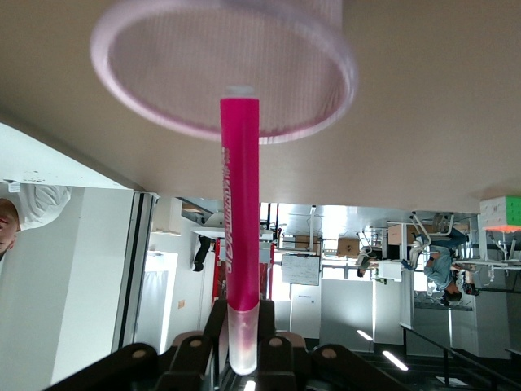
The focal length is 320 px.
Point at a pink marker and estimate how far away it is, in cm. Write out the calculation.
Position in the image: (241, 236)
Opposite edges: (225, 230), (259, 230)
Apparent size = 259 - 225 = 34 px
Real size ~ 1.3 cm
Distance = focal length * real size / apparent size = 320 * 1.3 / 34 = 12.2 cm
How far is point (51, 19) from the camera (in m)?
0.205
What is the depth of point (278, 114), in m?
0.149
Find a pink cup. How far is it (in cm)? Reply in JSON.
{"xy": [146, 33], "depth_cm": 12.0}
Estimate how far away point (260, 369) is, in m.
0.095
